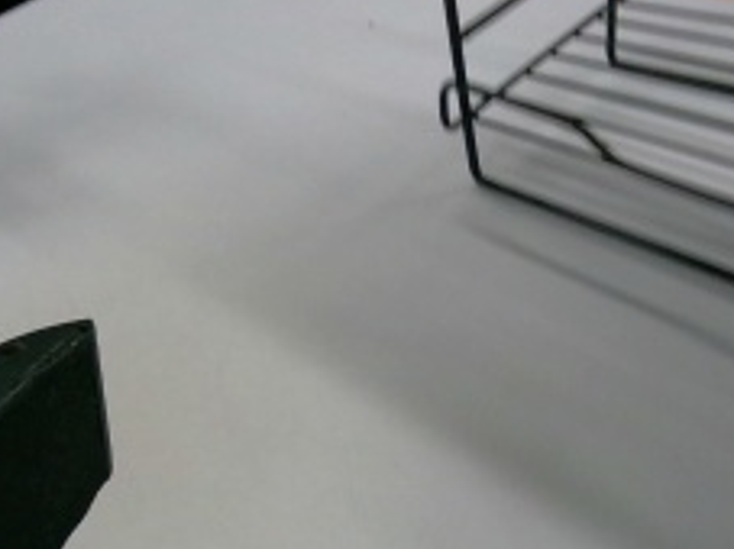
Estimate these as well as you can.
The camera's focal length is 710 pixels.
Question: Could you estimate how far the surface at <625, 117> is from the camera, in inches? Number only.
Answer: 12

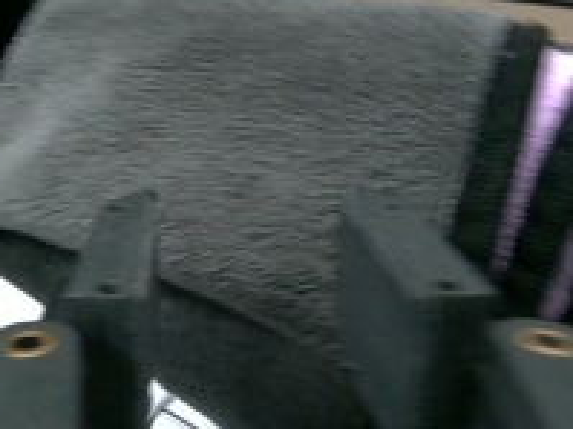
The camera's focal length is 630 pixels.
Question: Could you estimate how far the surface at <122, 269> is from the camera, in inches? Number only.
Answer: 3

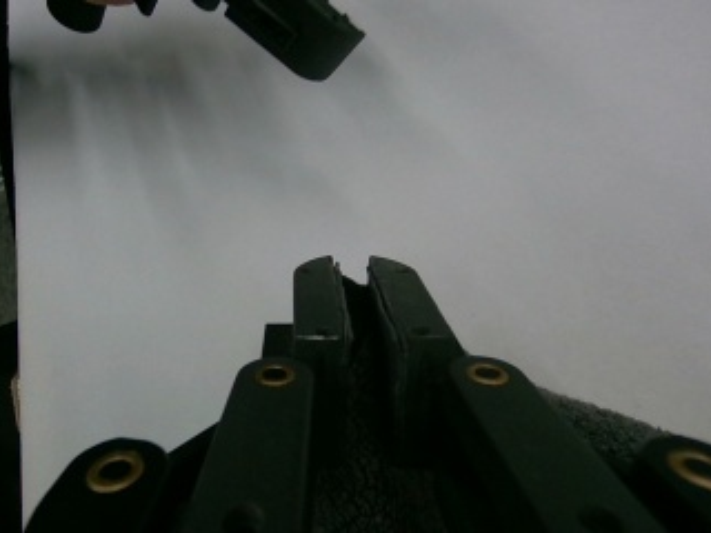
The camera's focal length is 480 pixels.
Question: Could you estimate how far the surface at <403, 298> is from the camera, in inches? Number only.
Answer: 4

